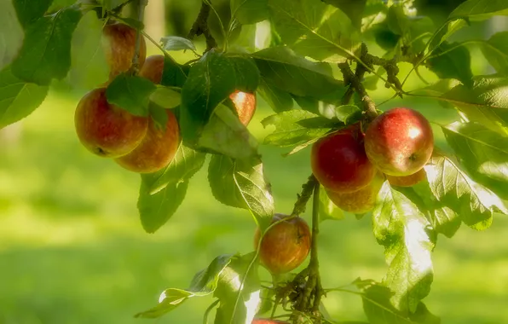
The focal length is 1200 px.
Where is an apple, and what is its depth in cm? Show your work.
Pixel: (107, 126)
Opposite edges: (77, 107), (137, 145)
Apparent size = sqrt((137 - 77)^2 + (145 - 107)^2) = 71 px
True size: about 6.4 cm
Distance from the camera = focal length * true size / apparent size = 1200 * 6.4 / 71 = 108.2 cm
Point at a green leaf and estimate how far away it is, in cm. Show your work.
Pixel: (403, 247)
Opposite edges: (386, 181), (415, 309)
Apparent size = sqrt((415 - 386)^2 + (309 - 181)^2) = 131 px
True size: about 12.6 cm
Distance from the camera = focal length * true size / apparent size = 1200 * 12.6 / 131 = 115.4 cm
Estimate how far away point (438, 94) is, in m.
1.181
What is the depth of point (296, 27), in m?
1.112
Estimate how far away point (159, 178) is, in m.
1.175
